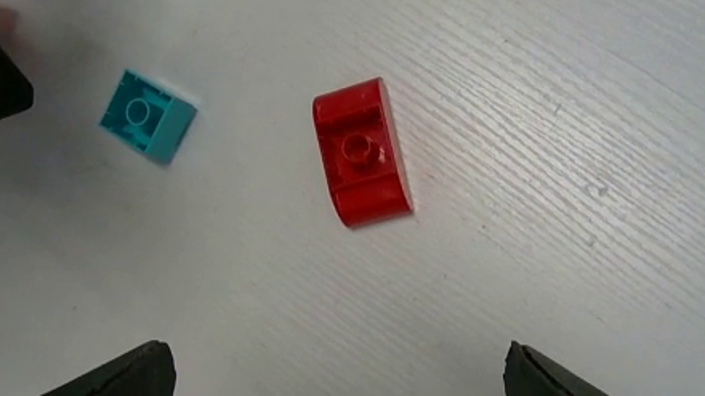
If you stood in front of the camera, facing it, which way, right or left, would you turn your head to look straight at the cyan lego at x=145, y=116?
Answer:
right
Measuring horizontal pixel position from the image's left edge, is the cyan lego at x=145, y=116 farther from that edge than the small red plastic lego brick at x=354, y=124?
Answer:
no
